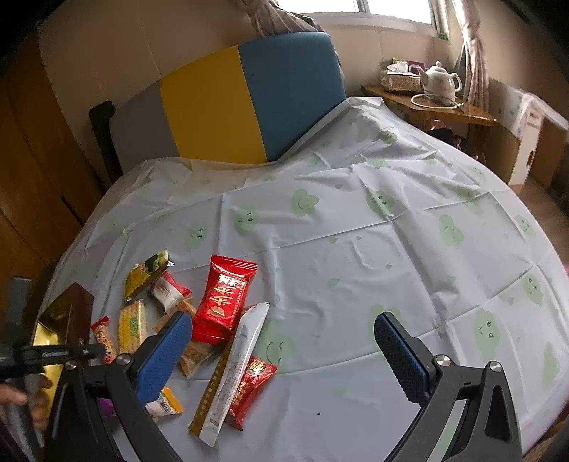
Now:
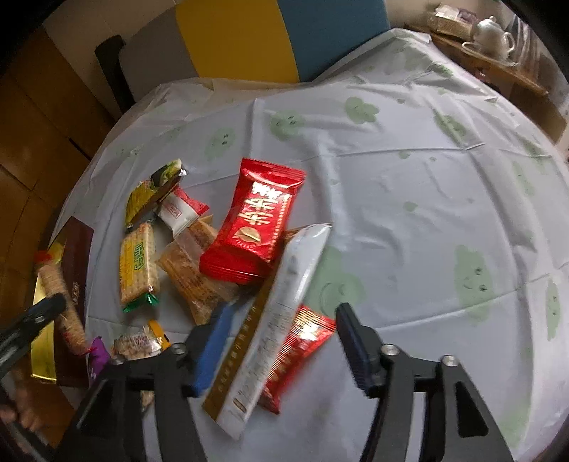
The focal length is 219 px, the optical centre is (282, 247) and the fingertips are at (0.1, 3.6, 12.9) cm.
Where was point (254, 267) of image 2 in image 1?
[221, 333]
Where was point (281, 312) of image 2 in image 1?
[237, 360]
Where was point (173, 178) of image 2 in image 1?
[163, 267]
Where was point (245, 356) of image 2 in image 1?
[217, 389]
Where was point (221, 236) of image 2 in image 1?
[198, 313]
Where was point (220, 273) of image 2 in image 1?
[199, 337]
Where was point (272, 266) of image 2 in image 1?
[232, 332]
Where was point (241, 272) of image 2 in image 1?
[212, 336]
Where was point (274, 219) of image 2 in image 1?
[234, 300]
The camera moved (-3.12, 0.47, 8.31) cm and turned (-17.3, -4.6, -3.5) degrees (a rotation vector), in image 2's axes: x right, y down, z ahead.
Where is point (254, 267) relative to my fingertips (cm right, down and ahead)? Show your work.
Same point in image 1: (221, 333)
Lens distortion: too large to triangulate
Estimated depth ~ 16.0 cm
Right of the camera = (x - centre x) * depth / focal length = (254 - 282) * 16.0 / 219 = -2.0 cm
Down from the camera = (y - centre y) * depth / focal length = (267 - 247) * 16.0 / 219 = 1.5 cm
From the fingertips = (right, down, depth) - fingertips = (-2.0, 1.5, 16.0) - (0.1, 3.6, 12.9) = (-2.1, -2.1, 3.1) cm
Between the fingers? no
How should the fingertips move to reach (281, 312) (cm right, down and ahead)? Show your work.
Same point in image 1: (237, 360)
Lens distortion: too large to triangulate
Estimated depth ~ 13.9 cm
Right of the camera = (x - centre x) * depth / focal length = (281 - 282) * 13.9 / 219 = -0.1 cm
Down from the camera = (y - centre y) * depth / focal length = (312 - 247) * 13.9 / 219 = 4.1 cm
From the fingertips = (right, down, depth) - fingertips = (-0.1, 4.1, 13.9) - (0.1, 3.6, 12.9) = (-0.2, 0.5, 1.0) cm
Between the fingers? maybe
